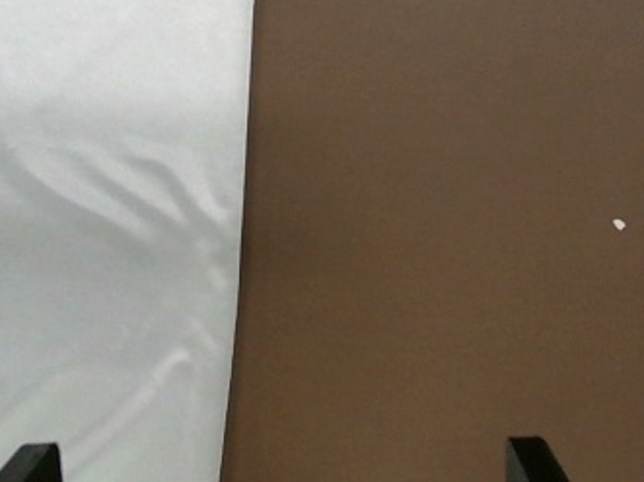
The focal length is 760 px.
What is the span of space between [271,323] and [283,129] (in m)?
0.161

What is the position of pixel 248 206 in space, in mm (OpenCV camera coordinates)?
(-58, -28, 599)

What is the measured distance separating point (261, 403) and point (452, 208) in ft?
0.751

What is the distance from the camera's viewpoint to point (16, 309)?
627mm

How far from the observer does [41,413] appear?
653mm

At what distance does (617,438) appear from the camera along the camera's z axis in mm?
651

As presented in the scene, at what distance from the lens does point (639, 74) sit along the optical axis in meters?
0.563

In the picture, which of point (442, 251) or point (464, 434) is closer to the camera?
point (442, 251)

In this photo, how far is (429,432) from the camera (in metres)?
0.653

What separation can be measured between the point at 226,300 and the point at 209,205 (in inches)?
3.17

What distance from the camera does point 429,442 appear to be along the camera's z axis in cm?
65.6

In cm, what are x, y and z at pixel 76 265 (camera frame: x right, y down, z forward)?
(-19.8, 1.9, 61.5)

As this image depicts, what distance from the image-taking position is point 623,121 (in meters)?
0.574

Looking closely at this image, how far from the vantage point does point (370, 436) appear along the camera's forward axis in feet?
2.149

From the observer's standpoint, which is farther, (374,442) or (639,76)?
(374,442)

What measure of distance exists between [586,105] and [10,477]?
1.724 ft

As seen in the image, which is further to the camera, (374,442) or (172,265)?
(374,442)

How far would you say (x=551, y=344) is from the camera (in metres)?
0.628

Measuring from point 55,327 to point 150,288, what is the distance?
3.46 inches

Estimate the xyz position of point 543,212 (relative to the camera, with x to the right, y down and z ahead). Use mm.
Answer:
(177, -23, 596)

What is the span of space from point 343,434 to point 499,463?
137mm
